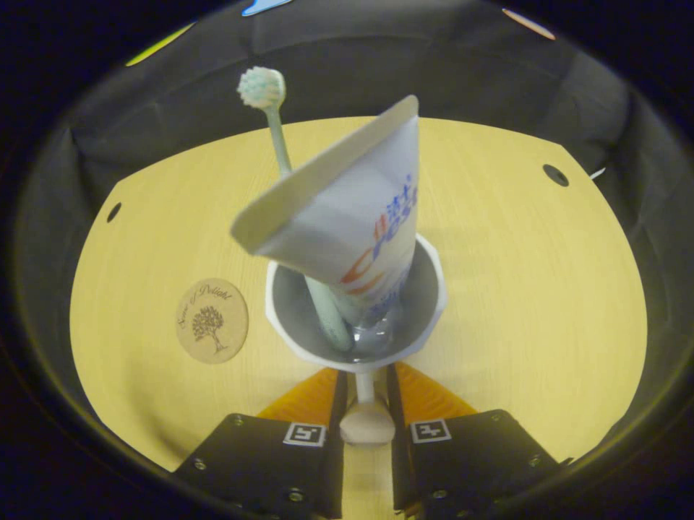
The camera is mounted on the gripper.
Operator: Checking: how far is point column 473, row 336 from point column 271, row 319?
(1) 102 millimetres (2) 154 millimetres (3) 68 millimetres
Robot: 2
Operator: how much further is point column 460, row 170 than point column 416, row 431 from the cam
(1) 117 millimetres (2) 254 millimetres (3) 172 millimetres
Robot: 3
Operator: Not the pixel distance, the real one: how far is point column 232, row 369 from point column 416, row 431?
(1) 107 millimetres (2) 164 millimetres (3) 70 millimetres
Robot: 2
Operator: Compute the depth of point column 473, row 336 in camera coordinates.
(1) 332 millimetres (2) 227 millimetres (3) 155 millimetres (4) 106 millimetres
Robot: 3
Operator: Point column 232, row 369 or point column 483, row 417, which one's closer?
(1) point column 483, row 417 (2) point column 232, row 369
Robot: 1
